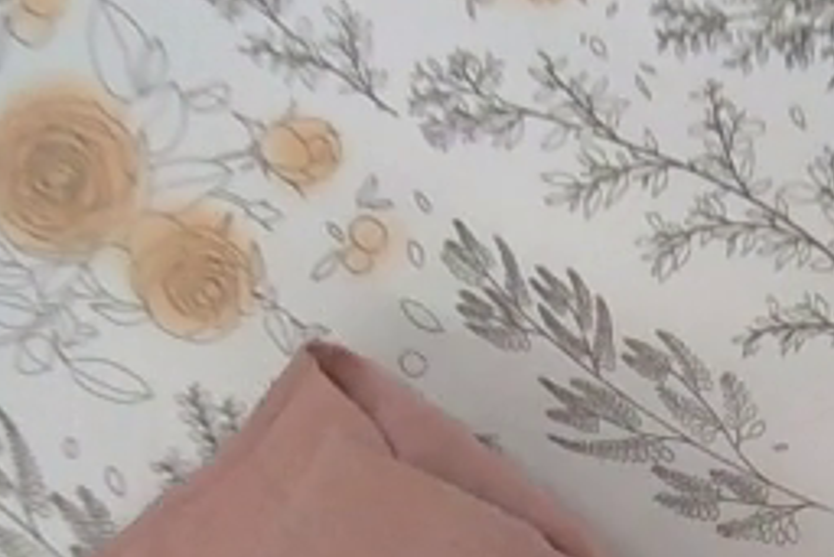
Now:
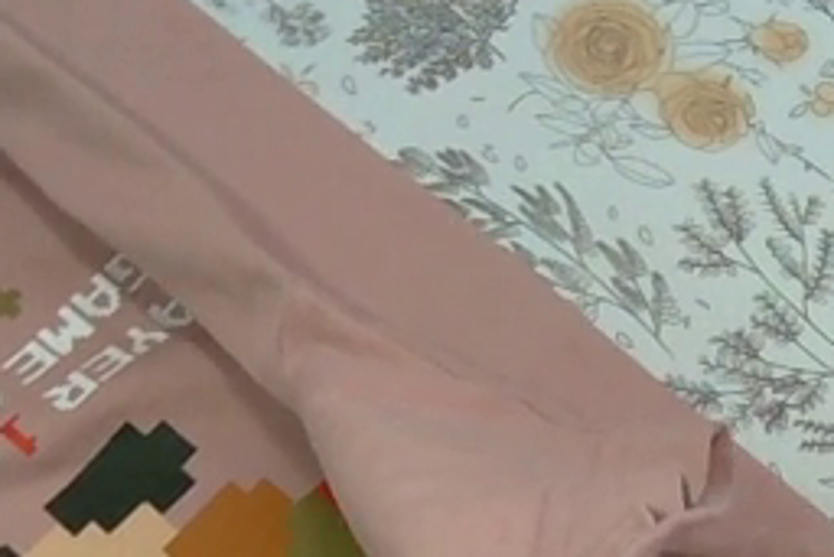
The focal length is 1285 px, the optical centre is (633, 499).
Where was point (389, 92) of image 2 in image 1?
out of view
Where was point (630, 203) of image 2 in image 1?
[94, 431]
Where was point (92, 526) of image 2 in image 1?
out of view
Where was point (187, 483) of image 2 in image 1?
out of view
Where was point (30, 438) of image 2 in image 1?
out of view
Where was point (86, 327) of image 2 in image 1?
out of view
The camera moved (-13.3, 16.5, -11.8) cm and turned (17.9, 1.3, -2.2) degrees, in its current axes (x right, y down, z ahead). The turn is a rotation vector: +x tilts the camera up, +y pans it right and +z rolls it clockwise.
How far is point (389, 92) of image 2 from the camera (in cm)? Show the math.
Match in image 1: out of view, so can't triangulate
Depth by eye ≈ 41.6 cm
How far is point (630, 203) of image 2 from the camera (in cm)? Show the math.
Match in image 1: (94, 431)
Lens distortion: small
Corrected for the turn = (94, 431) rotated by (-17.9, -1.3, 2.2) degrees = (37, 819)
Parallax in y = 819 − 203 = 616 px
Pixels from centre = 819 − 499 = 320 px
Depth = (focal length × move down − pixels from centre × move ahead) ÷ parallax = (1285 × 16.5 − 320 × (-11.8)) ÷ 616 = (21202.5 − (-3776)) ÷ 616 = 24978.5 ÷ 616 = 40.5 cm
